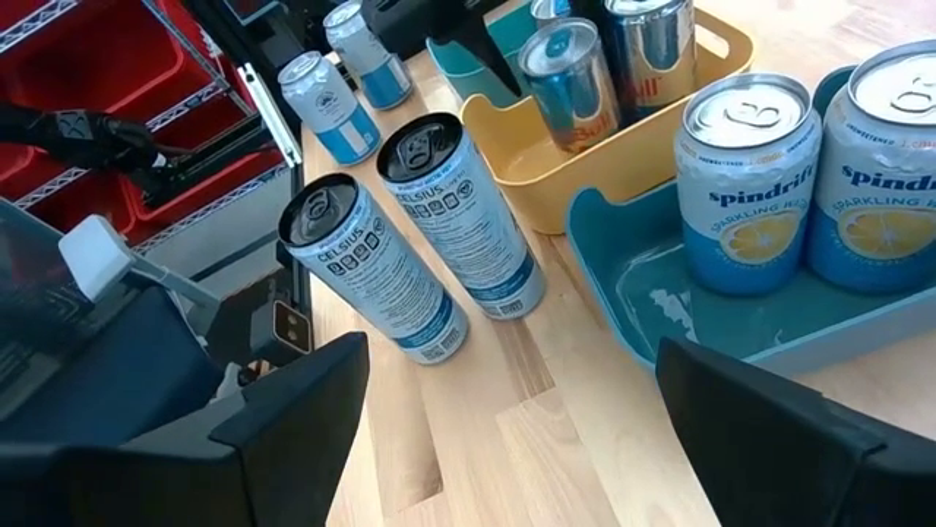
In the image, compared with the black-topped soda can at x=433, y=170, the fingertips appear lower.
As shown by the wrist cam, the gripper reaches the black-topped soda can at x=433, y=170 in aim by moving up.
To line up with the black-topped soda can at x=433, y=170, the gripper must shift left.
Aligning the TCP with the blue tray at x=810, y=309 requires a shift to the right.
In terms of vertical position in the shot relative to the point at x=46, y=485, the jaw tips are further up.
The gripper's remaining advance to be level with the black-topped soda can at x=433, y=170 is 15.4cm.
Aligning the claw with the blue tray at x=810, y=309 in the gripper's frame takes 19.1cm right and 6.5cm down.
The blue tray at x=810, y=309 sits 27.7cm from the camera.
